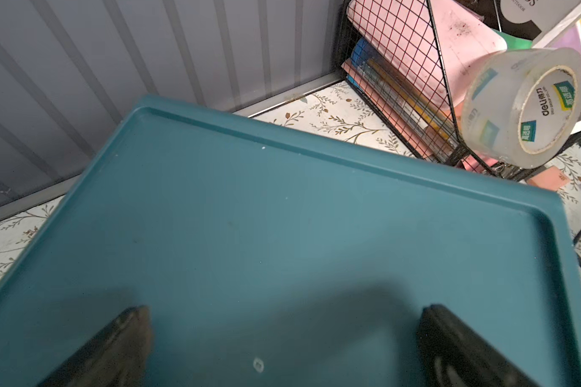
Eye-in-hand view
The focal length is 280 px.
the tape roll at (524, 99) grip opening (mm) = 114
